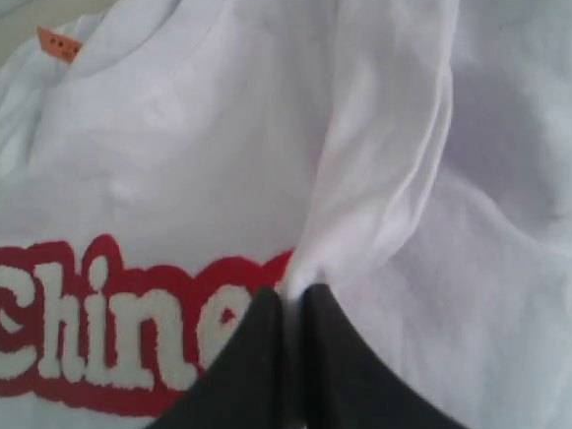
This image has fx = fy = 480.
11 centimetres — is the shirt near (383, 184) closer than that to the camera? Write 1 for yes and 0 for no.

0

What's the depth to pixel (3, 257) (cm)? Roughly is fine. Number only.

30

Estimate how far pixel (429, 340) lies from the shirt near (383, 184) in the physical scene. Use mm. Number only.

56

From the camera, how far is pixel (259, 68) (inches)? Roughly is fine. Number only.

9

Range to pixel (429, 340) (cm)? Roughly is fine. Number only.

16

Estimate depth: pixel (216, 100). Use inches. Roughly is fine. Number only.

9

